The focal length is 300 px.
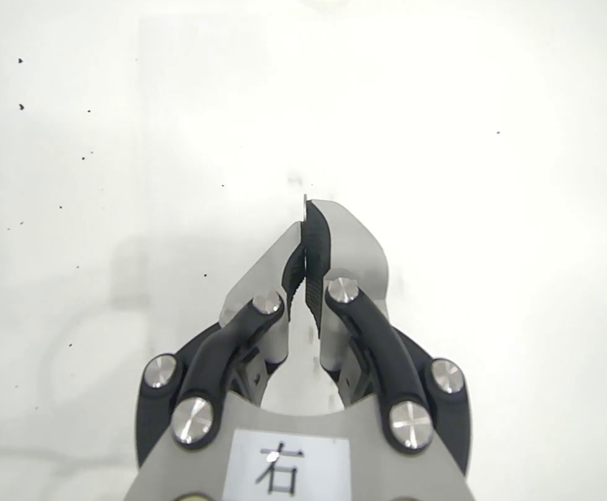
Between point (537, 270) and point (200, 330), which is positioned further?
point (537, 270)

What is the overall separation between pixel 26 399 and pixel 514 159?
1.003ft

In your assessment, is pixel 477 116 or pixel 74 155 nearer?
pixel 74 155

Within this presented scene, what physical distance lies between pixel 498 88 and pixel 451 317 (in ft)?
0.480

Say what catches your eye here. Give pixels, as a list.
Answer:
- key (311, 207)

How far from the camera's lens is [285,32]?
15.9 centimetres

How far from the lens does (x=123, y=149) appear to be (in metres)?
0.146

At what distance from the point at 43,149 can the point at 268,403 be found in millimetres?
178

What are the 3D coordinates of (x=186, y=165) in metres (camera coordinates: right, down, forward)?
(-0.062, -0.045, 0.151)

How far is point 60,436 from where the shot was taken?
0.143 m

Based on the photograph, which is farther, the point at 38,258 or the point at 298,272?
the point at 38,258

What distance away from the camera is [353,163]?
16.5 cm

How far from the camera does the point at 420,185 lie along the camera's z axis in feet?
0.564

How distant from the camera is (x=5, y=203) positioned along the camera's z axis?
0.451ft

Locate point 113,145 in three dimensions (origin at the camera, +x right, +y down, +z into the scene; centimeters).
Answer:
(-10.1, -5.5, 14.5)

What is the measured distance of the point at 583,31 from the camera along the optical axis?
196mm

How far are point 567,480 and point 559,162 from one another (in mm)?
206

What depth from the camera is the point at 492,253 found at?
0.180m
